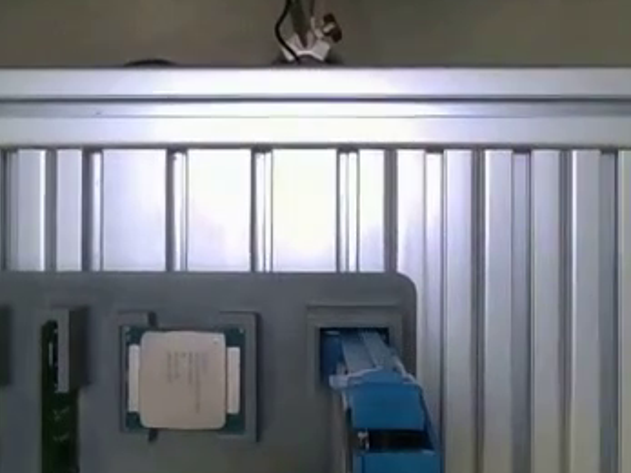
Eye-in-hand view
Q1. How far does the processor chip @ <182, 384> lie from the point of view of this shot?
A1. 30.6 centimeters

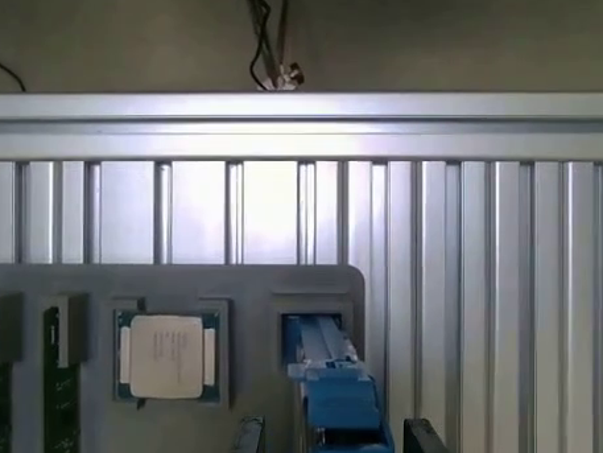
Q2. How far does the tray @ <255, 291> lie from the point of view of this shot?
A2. 27.2 centimeters

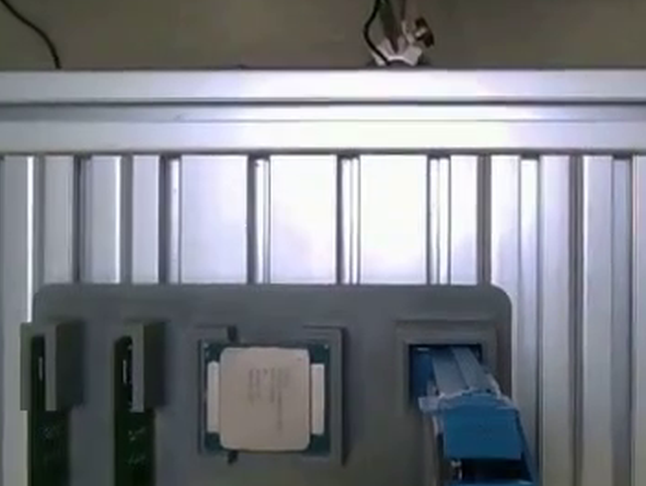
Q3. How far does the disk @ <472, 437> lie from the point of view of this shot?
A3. 14.8 centimeters

